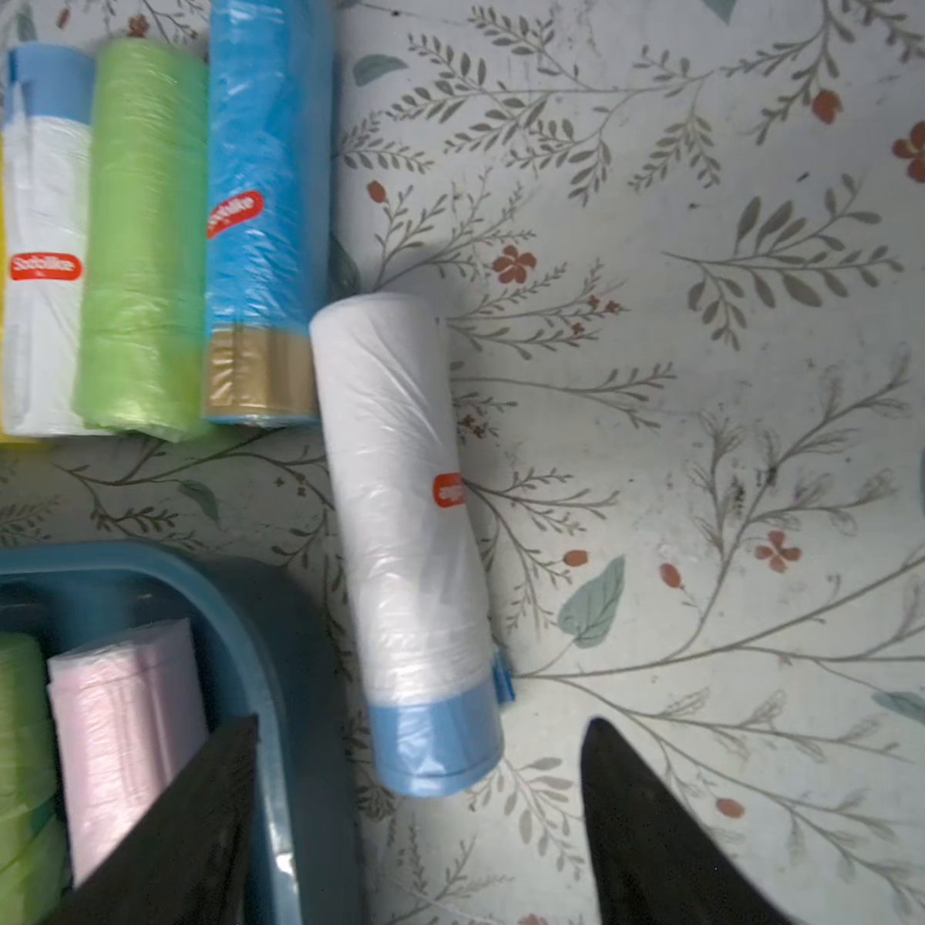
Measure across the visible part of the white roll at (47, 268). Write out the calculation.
Physical span ≈ 14.4 cm
Opposite edges: (42, 45), (51, 436)
Apparent span = √((51 − 42)² + (436 − 45)²) = 391 px
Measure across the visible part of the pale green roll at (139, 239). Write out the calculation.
Physical span ≈ 4.4 cm
Opposite edges: (89, 240), (204, 239)
Apparent span = √((204 − 89)² + (240 − 239)²) = 115 px
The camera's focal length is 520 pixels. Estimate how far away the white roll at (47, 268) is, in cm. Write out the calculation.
Distance = focal length × physical span ÷ apparent span = 520 × 14.4 ÷ 391 = 19.2 cm
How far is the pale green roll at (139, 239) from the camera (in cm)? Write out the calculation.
Distance = focal length × physical span ÷ apparent span = 520 × 4.4 ÷ 115 = 19.9 cm
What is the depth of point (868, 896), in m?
0.16
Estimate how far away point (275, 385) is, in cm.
17.4
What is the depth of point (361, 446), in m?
0.17
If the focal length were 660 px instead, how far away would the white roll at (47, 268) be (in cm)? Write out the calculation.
Distance = focal length × physical span ÷ apparent span = 660 × 14.4 ÷ 391 = 24.3 cm
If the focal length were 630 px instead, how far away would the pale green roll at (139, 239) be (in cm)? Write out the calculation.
Distance = focal length × physical span ÷ apparent span = 630 × 4.4 ÷ 115 = 24.1 cm
